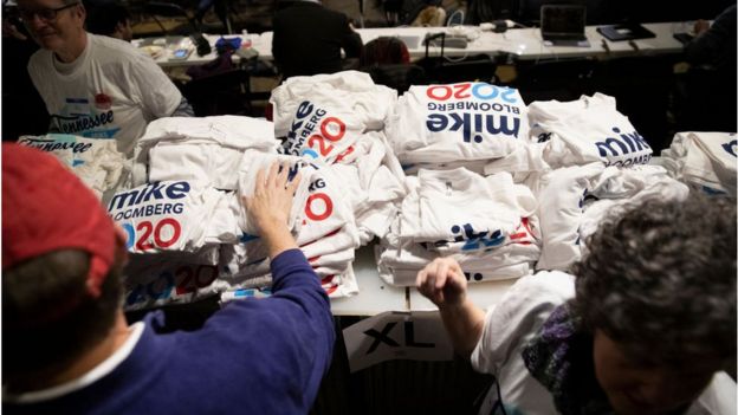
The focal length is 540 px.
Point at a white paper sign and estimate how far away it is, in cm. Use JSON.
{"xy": [396, 338], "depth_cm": 135.9}
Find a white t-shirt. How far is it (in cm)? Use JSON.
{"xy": [104, 91], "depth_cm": 183.4}
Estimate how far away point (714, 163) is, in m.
1.423
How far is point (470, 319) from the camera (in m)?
1.163
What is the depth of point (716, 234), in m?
0.815
